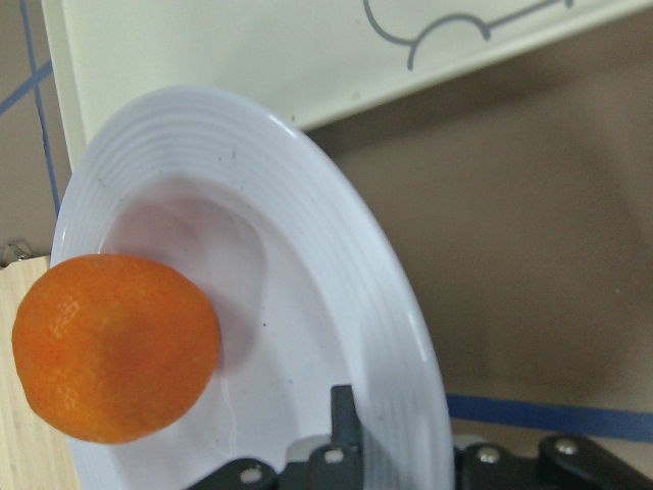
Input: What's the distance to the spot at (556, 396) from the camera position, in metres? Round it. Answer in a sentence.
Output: Seen from the camera, the spot at (556, 396) lies at a depth of 0.16 metres.
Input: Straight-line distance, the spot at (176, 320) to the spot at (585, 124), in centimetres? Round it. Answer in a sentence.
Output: The distance separating the spot at (176, 320) and the spot at (585, 124) is roughly 16 centimetres.
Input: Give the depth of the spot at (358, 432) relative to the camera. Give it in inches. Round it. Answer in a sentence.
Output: The distance between the lens and the spot at (358, 432) is 5 inches.
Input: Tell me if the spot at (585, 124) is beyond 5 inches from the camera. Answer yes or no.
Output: yes
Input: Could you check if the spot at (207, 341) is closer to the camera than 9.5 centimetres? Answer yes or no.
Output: no
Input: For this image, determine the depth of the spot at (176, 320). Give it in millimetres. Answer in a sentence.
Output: In this image, the depth of the spot at (176, 320) is roughly 181 millimetres.
